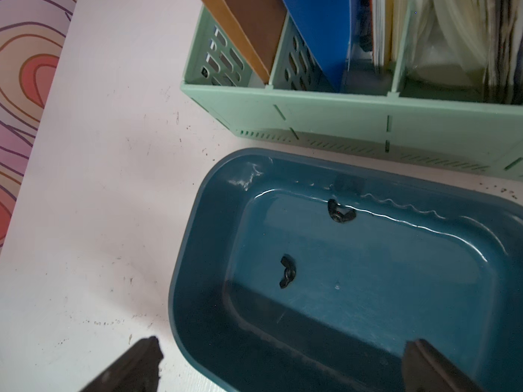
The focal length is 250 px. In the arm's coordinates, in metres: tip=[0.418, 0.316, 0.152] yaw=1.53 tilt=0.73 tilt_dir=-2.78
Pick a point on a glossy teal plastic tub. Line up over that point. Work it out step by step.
Glossy teal plastic tub: pixel (445, 266)
Going straight down, the gripper lands at: (339, 304)
Gap right in the image ≈ 0.084 m
Gap up in the image ≈ 0.030 m
Image right, in the arm's axes = (cos(yaw), sin(yaw)) = (cos(1.53), sin(1.53)) = (0.041, 0.999)
Image up, in the arm's axes = (-sin(yaw), cos(yaw)) = (-0.999, 0.041)
Move = gap right × image right + gap up × image up = 0.084 × (0.041, 0.999) + 0.030 × (-0.999, 0.041) = (-0.027, 0.085) m
Target = tip + move = (0.418, 0.316) + (-0.027, 0.085) = (0.391, 0.401) m
Distance to move = √((-0.027)² + 0.085²) = 0.089 m
Lined up to begin with (within 0.02 m)? 0.089 ≥ 0.02, so no
